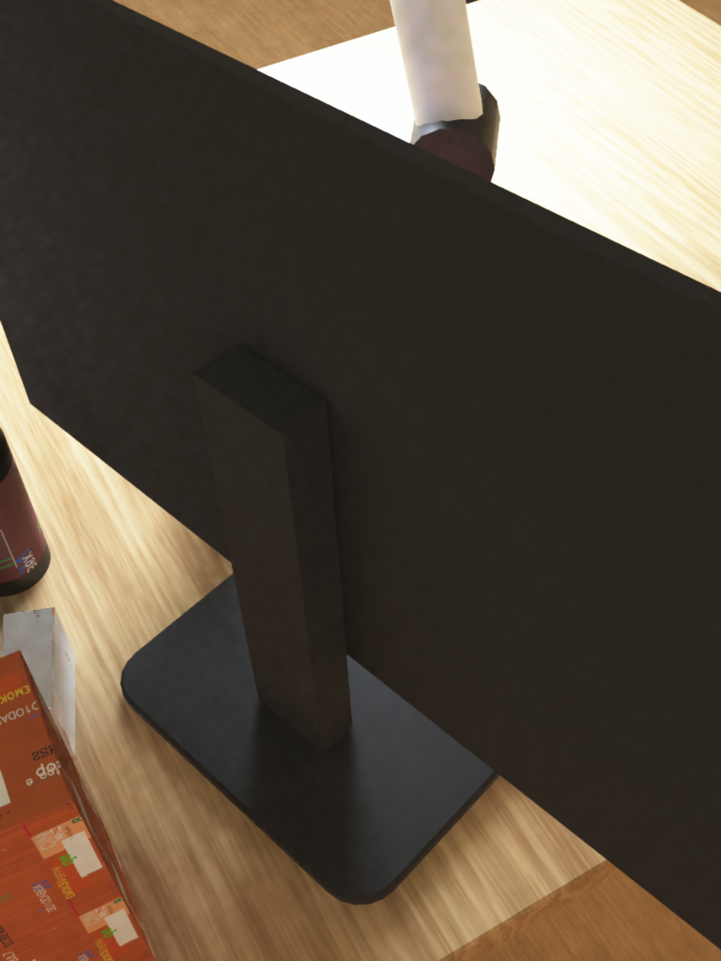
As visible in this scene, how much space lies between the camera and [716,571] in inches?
14.18

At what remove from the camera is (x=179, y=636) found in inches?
28.34

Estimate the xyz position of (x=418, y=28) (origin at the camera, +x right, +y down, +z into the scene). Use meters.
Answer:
(0.042, -0.330, 0.830)

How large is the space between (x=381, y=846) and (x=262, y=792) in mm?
75

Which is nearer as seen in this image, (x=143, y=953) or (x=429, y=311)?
(x=429, y=311)

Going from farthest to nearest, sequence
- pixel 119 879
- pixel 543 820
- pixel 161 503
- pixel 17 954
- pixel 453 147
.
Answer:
pixel 453 147, pixel 161 503, pixel 543 820, pixel 119 879, pixel 17 954

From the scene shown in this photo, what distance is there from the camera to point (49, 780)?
443 millimetres

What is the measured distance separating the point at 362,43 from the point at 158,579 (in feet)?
2.38

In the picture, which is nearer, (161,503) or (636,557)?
(636,557)

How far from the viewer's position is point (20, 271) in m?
0.63

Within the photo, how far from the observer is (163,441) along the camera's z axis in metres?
0.63

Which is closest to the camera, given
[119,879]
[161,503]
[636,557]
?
[636,557]

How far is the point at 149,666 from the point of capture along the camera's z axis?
0.71 m

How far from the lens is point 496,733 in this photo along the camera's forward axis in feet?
1.78

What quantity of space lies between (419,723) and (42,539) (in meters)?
0.28

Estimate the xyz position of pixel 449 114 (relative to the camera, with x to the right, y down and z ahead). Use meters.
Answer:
(0.069, -0.283, 0.878)

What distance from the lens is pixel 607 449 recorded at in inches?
14.30

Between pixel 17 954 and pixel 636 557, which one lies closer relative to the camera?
pixel 636 557

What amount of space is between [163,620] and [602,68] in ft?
2.54

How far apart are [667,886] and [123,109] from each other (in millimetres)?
408

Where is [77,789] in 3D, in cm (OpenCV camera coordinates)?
(-12.4, 13.5, 49.7)

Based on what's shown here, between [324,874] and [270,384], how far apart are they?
289 millimetres

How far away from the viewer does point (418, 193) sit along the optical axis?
0.36 meters
